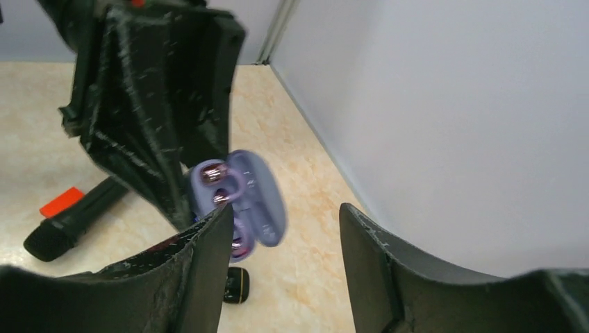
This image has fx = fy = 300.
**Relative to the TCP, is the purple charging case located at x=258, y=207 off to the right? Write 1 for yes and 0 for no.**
0

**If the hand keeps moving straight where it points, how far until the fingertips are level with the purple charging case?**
1.7 cm

